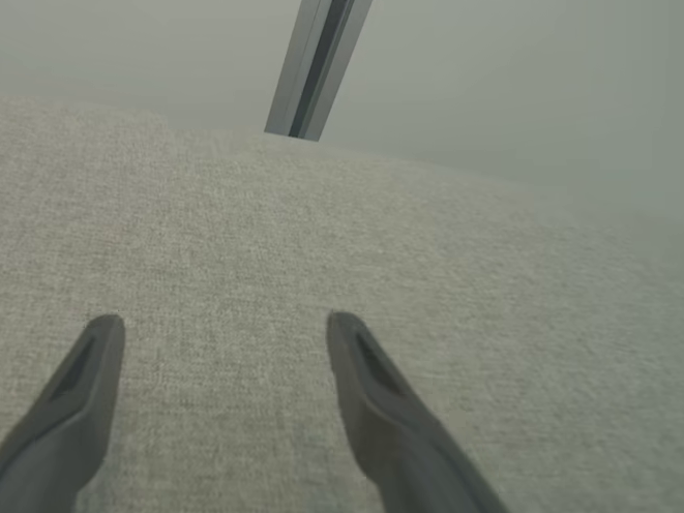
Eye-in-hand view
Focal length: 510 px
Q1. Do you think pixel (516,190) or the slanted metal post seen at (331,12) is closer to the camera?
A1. pixel (516,190)

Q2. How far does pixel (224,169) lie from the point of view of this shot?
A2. approximately 23.0 cm

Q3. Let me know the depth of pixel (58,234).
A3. approximately 15.1 cm

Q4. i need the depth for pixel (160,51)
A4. approximately 51.0 cm

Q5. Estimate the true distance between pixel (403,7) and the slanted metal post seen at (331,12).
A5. approximately 7.3 cm

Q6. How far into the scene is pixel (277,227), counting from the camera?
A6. approximately 20.0 cm

